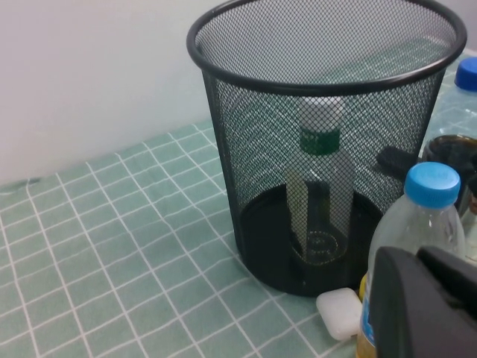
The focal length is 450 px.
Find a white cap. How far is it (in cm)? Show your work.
Location: (320, 112)
Endpoints: (299, 114), (343, 114)
Span in pixels = 343 - 299 = 44 px
Physical span ≈ 3.3 cm
Distance = focal length * physical span / span in pixels = 450 * 3.3 / 44 = 33.8 cm
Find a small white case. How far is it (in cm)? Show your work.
Location: (338, 306)
Endpoints: (331, 291), (353, 335)
Span in pixels = sqrt((353 - 331)^2 + (335 - 291)^2) = 49 px
Physical span ≈ 4.8 cm
Distance = focal length * physical span / span in pixels = 450 * 4.8 / 49 = 44.1 cm
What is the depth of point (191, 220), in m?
0.60
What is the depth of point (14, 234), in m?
0.62
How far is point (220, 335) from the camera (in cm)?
46.2
